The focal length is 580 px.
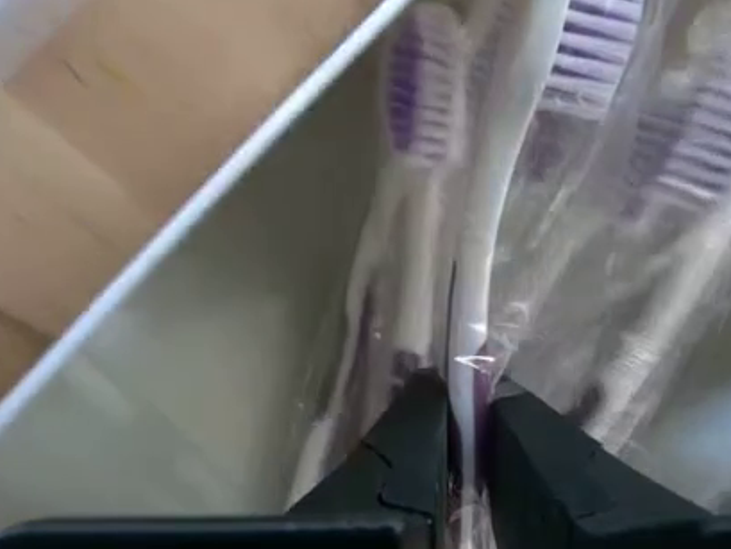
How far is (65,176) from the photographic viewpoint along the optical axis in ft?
0.399

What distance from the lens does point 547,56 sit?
4.17 inches

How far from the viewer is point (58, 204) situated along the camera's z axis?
123 millimetres

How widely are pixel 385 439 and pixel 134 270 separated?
0.255ft

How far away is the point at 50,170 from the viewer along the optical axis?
0.121 metres

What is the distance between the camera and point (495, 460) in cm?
8.5

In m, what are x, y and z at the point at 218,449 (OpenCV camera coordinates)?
(-0.036, 0.043, 0.145)

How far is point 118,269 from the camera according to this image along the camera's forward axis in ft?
0.420

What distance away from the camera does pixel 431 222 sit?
114 mm

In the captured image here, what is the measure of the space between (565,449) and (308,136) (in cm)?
8.8

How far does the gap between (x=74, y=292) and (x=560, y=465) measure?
106mm

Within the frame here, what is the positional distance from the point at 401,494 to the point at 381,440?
0.015 m

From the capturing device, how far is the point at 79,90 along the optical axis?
119 mm

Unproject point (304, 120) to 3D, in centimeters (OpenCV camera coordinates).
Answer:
(-1.3, -3.4, 12.9)

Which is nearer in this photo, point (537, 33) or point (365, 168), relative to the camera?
point (537, 33)

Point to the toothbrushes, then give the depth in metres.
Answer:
(487,210), 0.105 metres

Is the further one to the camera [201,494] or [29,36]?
[201,494]

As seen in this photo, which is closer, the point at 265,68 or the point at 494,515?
the point at 494,515
